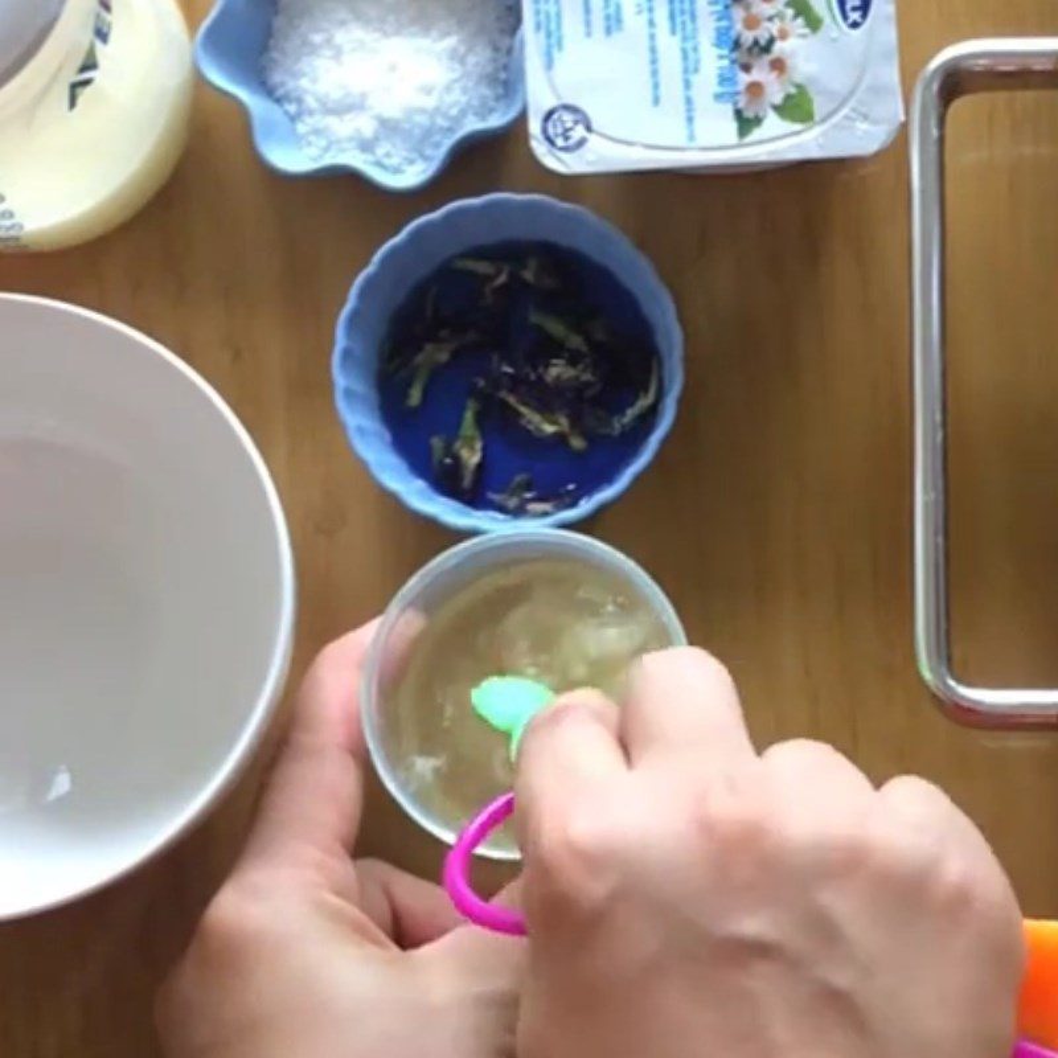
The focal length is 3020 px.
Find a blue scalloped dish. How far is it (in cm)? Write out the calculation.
Pixel: (422, 263)
Opposite edges: (340, 417), (644, 258)
Span in pixels = sqrt((644 - 340)^2 + (417 - 258)^2) = 343 px
Real span: about 6.7 cm
Depth = focal length * real span / span in pixels = 3020 * 6.7 / 343 = 59.0 cm
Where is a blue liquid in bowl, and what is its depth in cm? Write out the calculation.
Pixel: (493, 422)
Opposite edges: (382, 409), (657, 353)
Span in pixels = sqrt((657 - 382)^2 + (409 - 353)^2) = 281 px
Real span: about 5.6 cm
Depth = focal length * real span / span in pixels = 3020 * 5.6 / 281 = 60.2 cm
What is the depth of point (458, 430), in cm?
60.9
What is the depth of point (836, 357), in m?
0.600
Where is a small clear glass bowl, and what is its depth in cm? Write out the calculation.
Pixel: (433, 603)
Opposite edges: (372, 759), (570, 534)
Span in pixels = sqrt((570 - 372)^2 + (759 - 534)^2) = 300 px
Real span: about 5.8 cm
Depth = focal length * real span / span in pixels = 3020 * 5.8 / 300 = 58.4 cm
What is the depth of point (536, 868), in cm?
49.8
